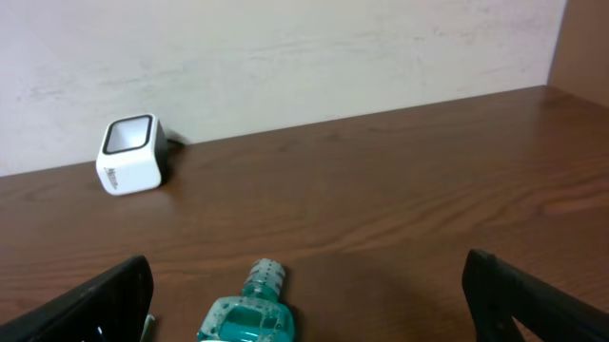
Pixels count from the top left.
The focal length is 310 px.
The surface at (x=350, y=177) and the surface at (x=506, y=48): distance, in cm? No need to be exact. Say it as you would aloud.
Forty-two centimetres
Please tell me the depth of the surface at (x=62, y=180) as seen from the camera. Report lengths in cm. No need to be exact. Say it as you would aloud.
Fifty-five centimetres
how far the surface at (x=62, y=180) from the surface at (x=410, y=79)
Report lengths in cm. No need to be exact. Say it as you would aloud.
Sixty-six centimetres
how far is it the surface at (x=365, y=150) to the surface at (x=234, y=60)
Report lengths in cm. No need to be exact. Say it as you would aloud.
Twenty-seven centimetres
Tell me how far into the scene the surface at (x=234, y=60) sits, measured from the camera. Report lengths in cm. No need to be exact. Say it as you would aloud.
Fifty-three centimetres
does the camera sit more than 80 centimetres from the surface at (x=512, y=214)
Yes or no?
No
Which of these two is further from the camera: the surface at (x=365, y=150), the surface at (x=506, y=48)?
The surface at (x=506, y=48)
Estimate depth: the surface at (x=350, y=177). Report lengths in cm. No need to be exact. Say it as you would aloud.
Forty-three centimetres
